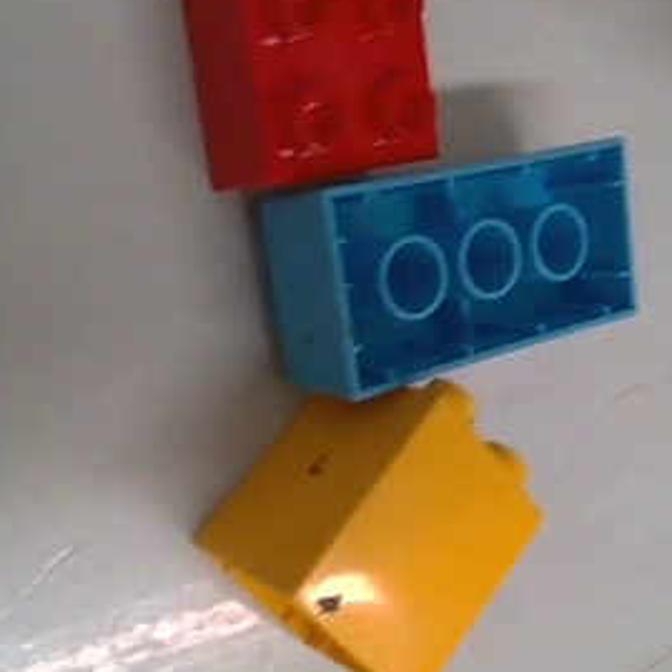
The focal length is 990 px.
Question: Turn the image upside down: which of the yellow lego at (x=379, y=522) or the light-blue lego at (x=420, y=277) would now appear lower?
Answer: the light-blue lego

Question: Treating the image as a 2D array with row 0 at the bottom, is the light-blue lego at (x=420, y=277) in a lower-numbered row than the yellow lego at (x=379, y=522)?
Answer: no

